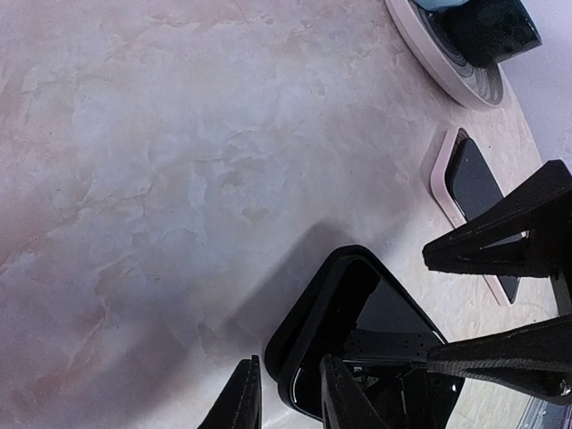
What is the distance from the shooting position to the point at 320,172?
158 millimetres

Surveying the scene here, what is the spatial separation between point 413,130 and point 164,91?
16.4 centimetres

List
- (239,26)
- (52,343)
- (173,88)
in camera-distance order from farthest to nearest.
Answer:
(239,26)
(173,88)
(52,343)

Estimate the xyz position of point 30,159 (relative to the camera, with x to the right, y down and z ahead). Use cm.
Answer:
(-9.9, -2.1, 9.2)

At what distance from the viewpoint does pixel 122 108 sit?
11.4 centimetres

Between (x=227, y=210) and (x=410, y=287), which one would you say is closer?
(x=227, y=210)

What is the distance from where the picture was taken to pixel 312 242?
148 mm

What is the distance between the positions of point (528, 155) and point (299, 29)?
1.287ft

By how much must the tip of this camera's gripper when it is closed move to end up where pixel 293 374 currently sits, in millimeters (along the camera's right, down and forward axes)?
(2, 16, 26)

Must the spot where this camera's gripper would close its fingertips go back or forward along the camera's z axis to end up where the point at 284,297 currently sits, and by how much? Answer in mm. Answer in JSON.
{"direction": "forward", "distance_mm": 42}

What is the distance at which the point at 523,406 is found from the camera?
26.7cm

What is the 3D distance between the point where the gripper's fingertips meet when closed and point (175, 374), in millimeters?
48

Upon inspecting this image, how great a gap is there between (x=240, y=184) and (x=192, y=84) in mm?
52

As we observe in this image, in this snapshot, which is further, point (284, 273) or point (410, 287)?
point (410, 287)

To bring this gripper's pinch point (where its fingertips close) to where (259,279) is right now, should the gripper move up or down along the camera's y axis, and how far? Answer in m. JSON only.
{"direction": "up", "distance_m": 0.024}

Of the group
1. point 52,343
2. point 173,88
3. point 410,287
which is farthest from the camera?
point 410,287

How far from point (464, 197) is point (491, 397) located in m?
0.20

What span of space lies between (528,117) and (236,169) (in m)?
0.58

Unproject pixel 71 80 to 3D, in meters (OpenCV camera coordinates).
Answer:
(-0.091, -0.057, 0.103)

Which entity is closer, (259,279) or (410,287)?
(259,279)

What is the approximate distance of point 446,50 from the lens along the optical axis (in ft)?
0.82

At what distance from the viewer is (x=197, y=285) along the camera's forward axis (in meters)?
0.12

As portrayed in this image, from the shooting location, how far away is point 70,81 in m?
0.10

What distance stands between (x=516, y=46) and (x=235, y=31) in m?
0.28

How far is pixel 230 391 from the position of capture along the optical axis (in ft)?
0.23

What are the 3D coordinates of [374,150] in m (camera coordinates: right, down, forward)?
(0.052, -0.038, 0.180)

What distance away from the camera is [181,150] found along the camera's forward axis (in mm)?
124
